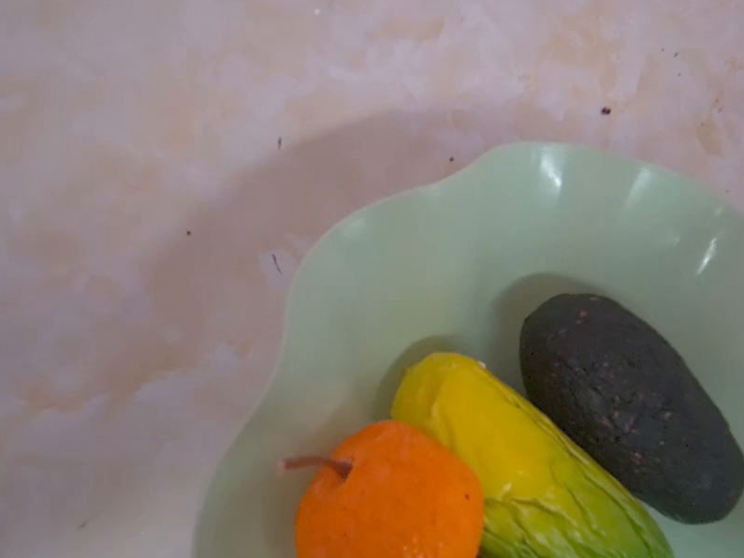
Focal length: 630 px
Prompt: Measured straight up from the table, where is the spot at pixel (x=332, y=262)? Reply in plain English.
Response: It's 6.1 cm up.

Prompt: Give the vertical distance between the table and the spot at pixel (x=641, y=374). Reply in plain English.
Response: Its height is 5.2 cm.

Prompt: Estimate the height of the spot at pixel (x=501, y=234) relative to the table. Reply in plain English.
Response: It's 4.7 cm up.

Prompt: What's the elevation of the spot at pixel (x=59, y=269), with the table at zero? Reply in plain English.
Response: Its height is 0.0 cm.

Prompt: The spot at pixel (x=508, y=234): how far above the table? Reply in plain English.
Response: It's 4.7 cm up.

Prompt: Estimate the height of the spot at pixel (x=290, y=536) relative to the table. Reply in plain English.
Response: It's 5.0 cm up.

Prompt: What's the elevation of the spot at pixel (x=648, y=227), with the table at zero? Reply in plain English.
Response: Its height is 5.4 cm.

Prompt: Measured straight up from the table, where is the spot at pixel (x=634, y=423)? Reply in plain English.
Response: Its height is 4.8 cm.

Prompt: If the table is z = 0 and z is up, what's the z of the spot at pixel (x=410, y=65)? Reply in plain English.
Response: Its height is 0.0 cm.

